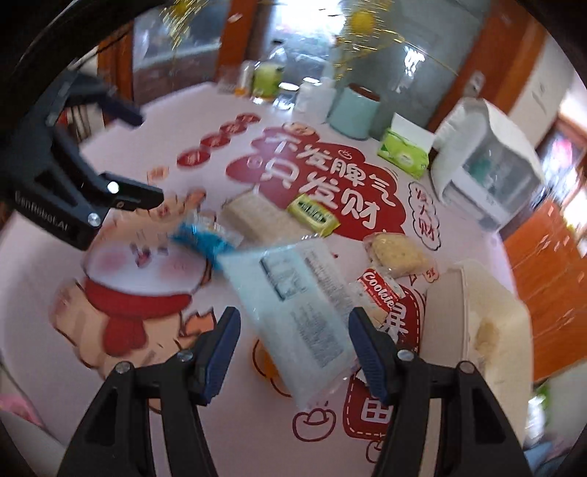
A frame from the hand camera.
camera-to-point (484, 297) distance ... 26.5 cm
viewer distance to point (134, 157) ... 29.6 cm
farther of point (104, 252) and point (430, 170) ... point (430, 170)
distance camera to point (458, 269) ... 23.0 cm
depth at point (301, 399) ... 15.0 cm
